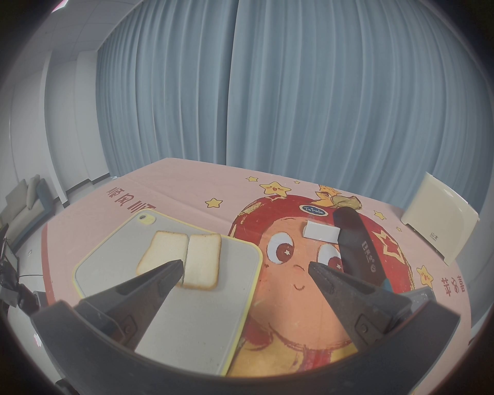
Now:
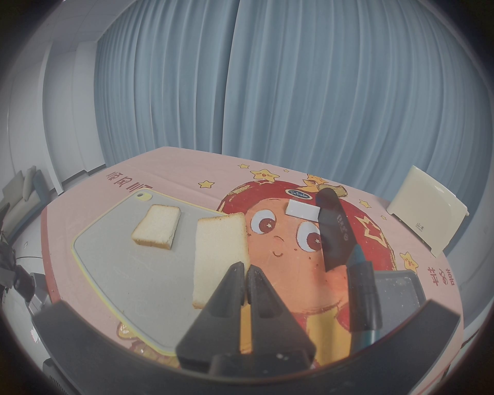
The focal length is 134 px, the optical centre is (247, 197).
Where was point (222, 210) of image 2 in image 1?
[234, 235]
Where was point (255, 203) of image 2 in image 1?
[269, 224]
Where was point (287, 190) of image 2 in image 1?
[301, 207]
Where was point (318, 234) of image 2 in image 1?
[339, 258]
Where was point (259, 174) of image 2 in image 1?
[269, 188]
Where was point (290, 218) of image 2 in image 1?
[308, 242]
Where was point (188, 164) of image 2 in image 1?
[193, 178]
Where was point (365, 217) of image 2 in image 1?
[382, 231]
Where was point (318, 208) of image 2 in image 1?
[338, 229]
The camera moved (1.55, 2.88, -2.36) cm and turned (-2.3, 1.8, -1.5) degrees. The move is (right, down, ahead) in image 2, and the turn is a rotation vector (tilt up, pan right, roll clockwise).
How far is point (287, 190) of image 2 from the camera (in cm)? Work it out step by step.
In image 1: (301, 207)
Lens distortion: small
Corrected for the turn = (301, 207) rotated by (2.3, -1.8, 1.5) degrees = (296, 203)
Parallax in y = 203 - 190 = 13 px
Pixels from centre = 203 - 197 = 6 px
Depth = (focal length × move down - pixels from centre × move ahead) / parallax = (134 × 2.88 - 6 × (-2.36)) / 13 = (385.92 - (-14.16)) / 13 = 400.08 / 13 = 30.8 cm
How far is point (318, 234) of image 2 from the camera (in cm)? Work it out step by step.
In image 1: (339, 258)
Lens distortion: too large to triangulate
Depth by eye ≈ 20.2 cm
